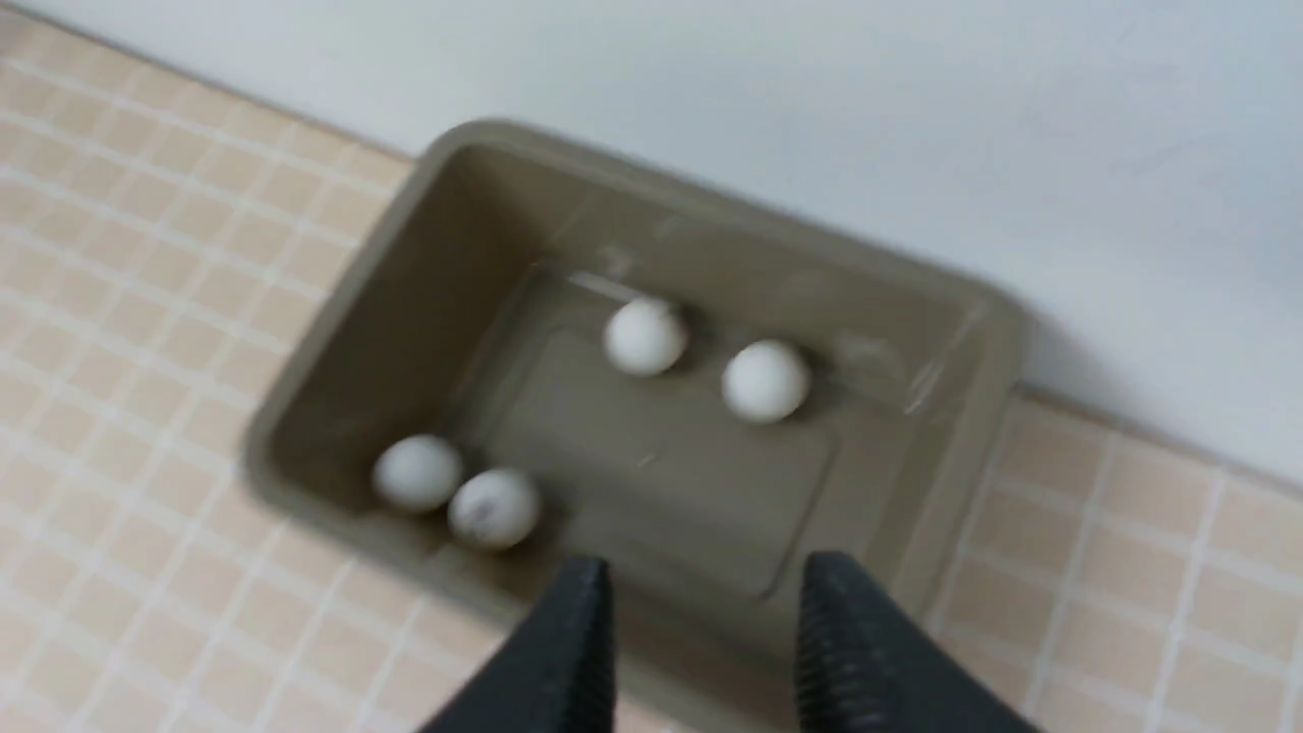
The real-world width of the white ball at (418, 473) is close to 4.1 centimeters.
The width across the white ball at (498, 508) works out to 4.6 centimeters.
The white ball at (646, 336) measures 4.3 centimeters across.
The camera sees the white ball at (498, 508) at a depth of 44.3 centimeters.
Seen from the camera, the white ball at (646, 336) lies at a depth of 46.2 centimeters.
